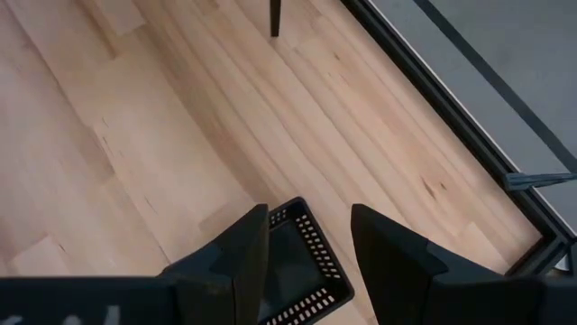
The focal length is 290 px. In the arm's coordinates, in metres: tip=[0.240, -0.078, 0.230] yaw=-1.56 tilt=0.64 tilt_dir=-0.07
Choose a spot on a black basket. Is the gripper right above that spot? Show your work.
Black basket: at (307, 287)
Spot straight below the gripper: (282, 236)
Gap right in the image ≈ 0.028 m
Gap up in the image ≈ -0.055 m
Image right, in the arm's axes = (cos(yaw), sin(yaw)) = (cos(-1.56), sin(-1.56)) = (0.011, -1.000)
Image up, in the arm's axes = (-sin(yaw), cos(yaw)) = (1.000, 0.011)
Move = gap right × image right + gap up × image up = 0.028 × (0.011, -1.000) + (-0.055) × (1.000, 0.011) = (-0.055, -0.029) m
Goal = tip + move = (0.240, -0.078) + (-0.055, -0.029) = (0.185, -0.107) m
Distance to move = √((-0.055)² + (-0.029)²) = 0.062 m
Lined up (within 0.02 m)? 0.062 ≥ 0.02, so no
